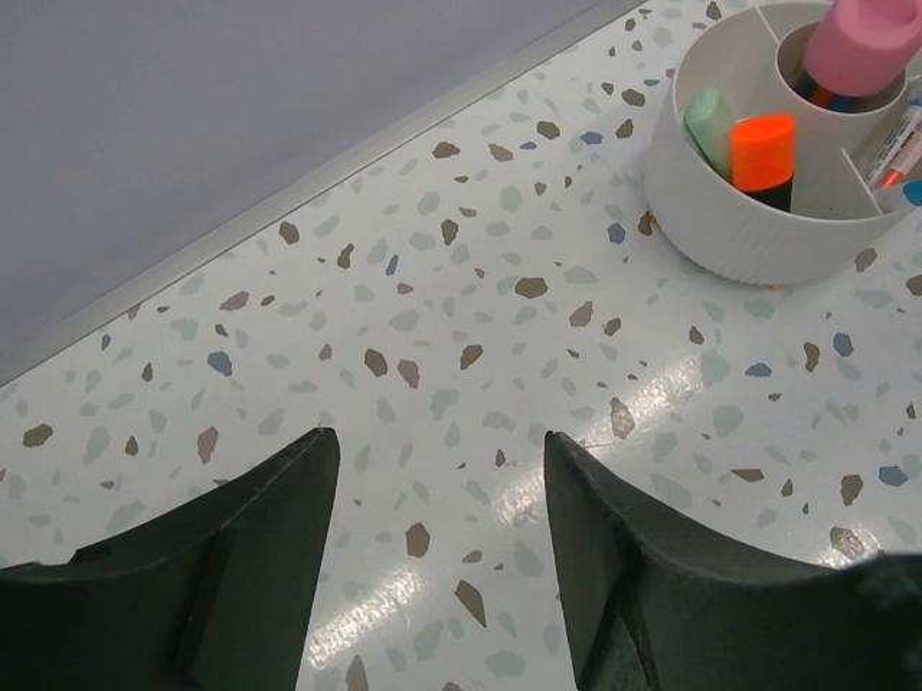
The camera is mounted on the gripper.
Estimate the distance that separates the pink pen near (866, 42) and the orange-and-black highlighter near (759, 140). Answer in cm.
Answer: Approximately 5.7 centimetres.
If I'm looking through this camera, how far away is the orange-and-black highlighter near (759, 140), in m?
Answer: The orange-and-black highlighter near (759, 140) sits about 0.252 metres away.
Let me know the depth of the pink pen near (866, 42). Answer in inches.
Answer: Maybe 9.5 inches.
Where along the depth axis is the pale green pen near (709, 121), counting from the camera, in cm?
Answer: About 26.6 centimetres.
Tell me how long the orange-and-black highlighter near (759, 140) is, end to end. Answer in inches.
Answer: Estimated 1.7 inches.
